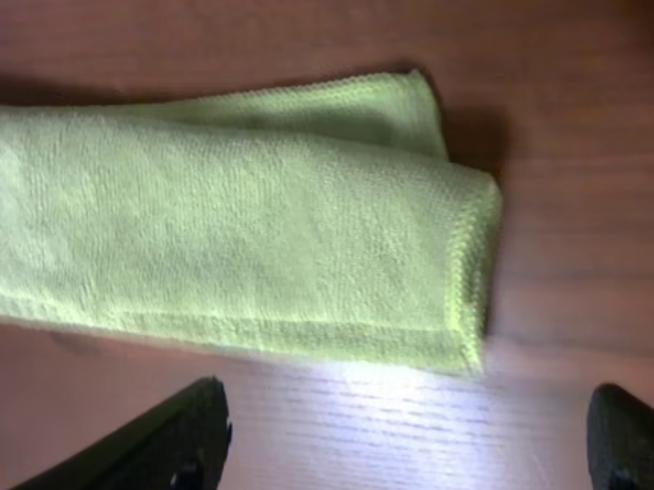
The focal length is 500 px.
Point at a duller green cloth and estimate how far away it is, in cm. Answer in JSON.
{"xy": [263, 221], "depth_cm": 16.6}
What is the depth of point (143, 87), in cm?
18.9
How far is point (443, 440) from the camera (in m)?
0.20
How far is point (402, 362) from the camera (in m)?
0.18
